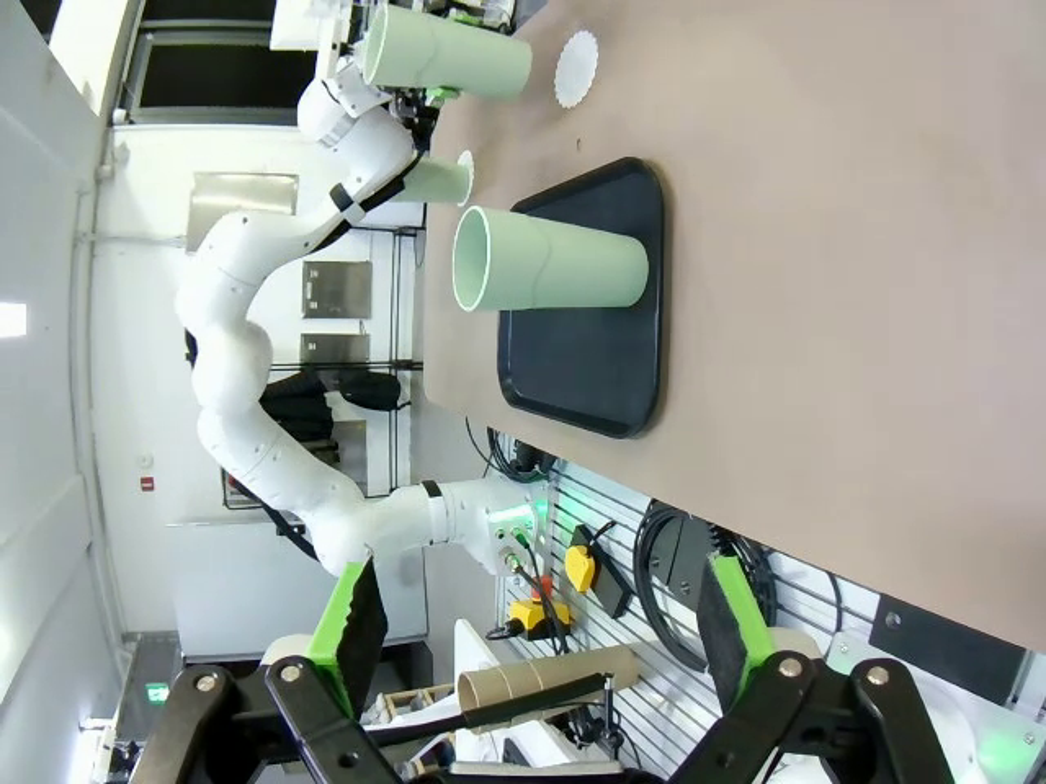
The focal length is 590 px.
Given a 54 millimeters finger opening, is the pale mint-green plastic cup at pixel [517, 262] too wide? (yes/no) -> yes
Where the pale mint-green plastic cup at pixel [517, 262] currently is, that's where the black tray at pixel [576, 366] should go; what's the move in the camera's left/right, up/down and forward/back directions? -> left by 61 millimeters, then up by 68 millimeters, then back by 189 millimeters
